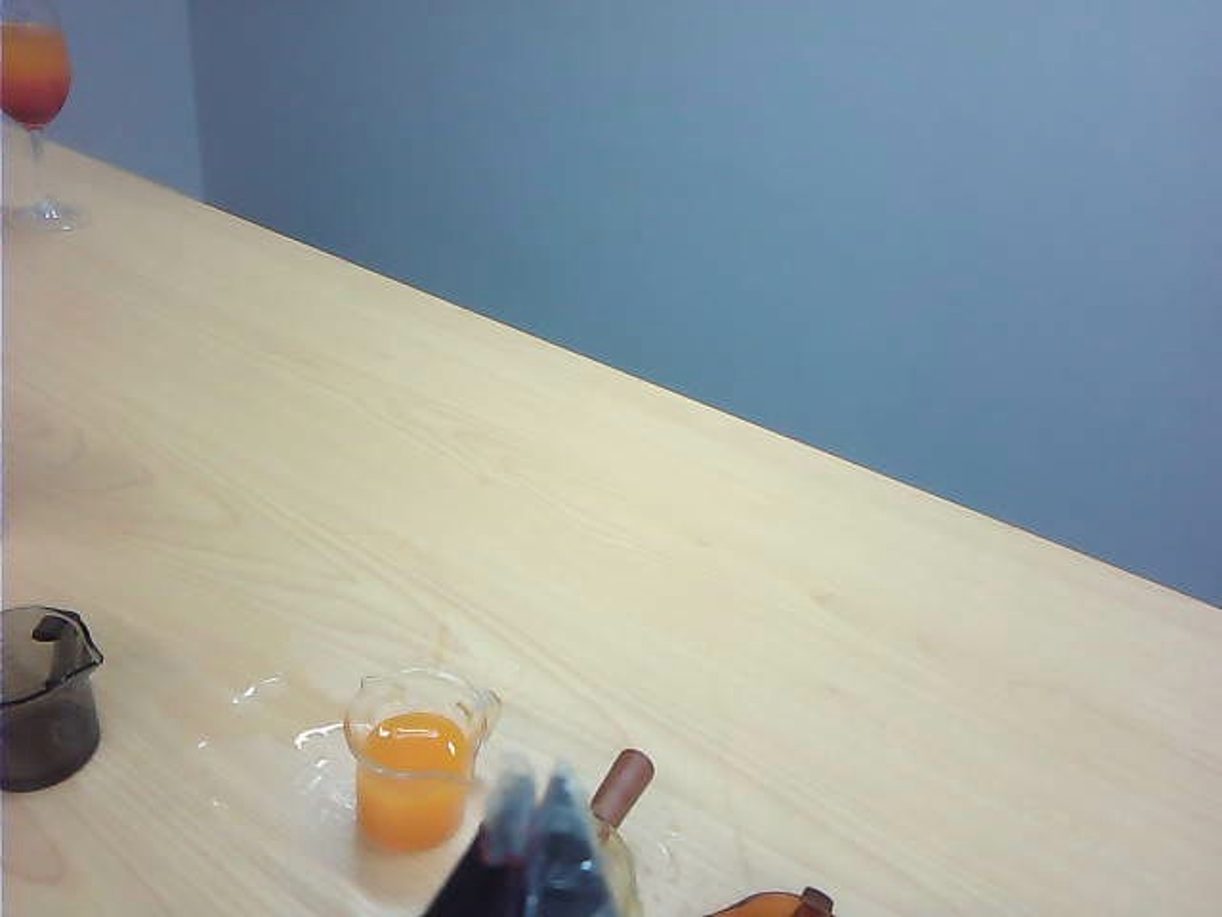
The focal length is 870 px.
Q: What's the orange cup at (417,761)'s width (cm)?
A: about 6.4 cm
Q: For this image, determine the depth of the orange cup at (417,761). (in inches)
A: about 15.1 in
